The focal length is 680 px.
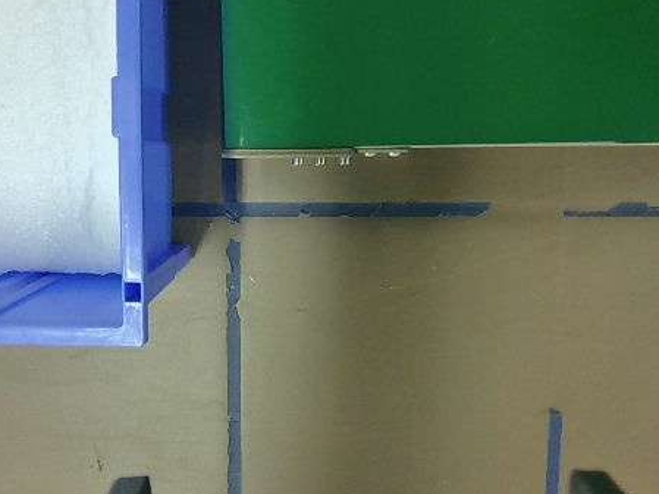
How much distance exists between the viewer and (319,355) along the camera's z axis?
501 mm

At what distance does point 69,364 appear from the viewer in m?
0.496

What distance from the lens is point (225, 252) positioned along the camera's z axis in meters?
0.488

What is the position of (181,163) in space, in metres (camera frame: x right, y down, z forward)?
(-0.105, -0.059, 0.478)

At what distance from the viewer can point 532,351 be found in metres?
0.507

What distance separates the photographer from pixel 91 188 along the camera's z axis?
0.448 metres

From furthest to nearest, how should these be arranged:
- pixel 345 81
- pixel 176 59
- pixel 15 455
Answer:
pixel 15 455
pixel 176 59
pixel 345 81

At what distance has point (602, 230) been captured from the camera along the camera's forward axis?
0.497 meters

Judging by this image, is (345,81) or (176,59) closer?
(345,81)

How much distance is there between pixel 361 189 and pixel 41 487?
1.082 feet

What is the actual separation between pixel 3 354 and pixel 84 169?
15.9 centimetres

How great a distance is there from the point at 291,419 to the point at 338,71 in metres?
0.258

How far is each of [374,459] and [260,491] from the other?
0.296ft

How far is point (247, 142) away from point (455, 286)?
19.1 centimetres

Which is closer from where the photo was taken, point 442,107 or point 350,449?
point 442,107

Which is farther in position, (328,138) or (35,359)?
(35,359)

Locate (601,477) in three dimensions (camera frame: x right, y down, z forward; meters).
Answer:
(0.055, 0.047, 0.142)

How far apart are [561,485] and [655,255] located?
0.186 metres

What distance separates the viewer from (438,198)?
0.489 meters

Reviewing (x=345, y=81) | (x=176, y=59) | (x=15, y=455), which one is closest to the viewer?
(x=345, y=81)

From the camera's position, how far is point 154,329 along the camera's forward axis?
19.47 inches

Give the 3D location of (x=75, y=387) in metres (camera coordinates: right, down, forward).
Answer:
(-0.188, 0.105, 0.498)

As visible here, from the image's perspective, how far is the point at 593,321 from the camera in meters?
0.506
